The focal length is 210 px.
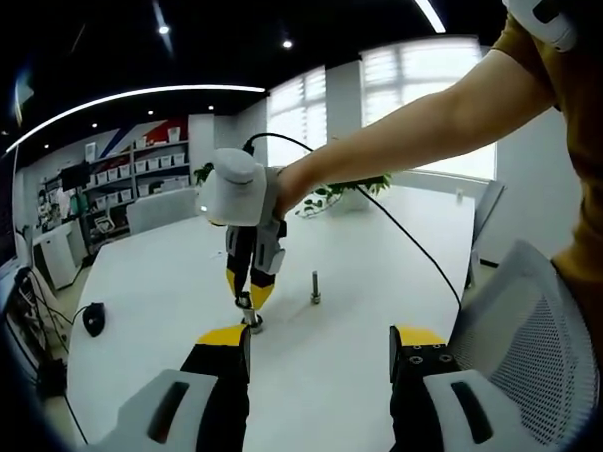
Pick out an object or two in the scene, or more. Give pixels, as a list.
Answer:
- grey mesh office chair (528, 330)

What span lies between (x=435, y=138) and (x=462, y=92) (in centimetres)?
7.9

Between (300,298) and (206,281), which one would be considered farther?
(206,281)

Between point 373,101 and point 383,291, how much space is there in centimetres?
283.6

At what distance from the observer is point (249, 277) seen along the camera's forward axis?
447 millimetres

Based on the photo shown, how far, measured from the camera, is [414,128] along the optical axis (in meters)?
0.195

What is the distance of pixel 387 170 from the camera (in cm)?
23.5

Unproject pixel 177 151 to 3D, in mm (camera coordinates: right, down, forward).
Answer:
(-2922, -1776, 4154)

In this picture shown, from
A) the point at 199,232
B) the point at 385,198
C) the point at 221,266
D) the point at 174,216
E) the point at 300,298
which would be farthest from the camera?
the point at 385,198

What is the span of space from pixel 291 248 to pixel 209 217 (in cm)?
42.6

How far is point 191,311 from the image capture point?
1.100 feet

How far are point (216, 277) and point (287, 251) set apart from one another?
211 millimetres

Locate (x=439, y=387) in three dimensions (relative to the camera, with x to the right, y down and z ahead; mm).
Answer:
(46, 55, 44)

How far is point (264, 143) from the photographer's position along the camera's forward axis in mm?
4395

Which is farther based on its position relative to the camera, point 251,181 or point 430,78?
point 430,78

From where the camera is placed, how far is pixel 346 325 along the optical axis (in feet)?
0.979

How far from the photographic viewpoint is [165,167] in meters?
3.982

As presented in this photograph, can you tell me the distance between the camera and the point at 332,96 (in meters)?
2.806
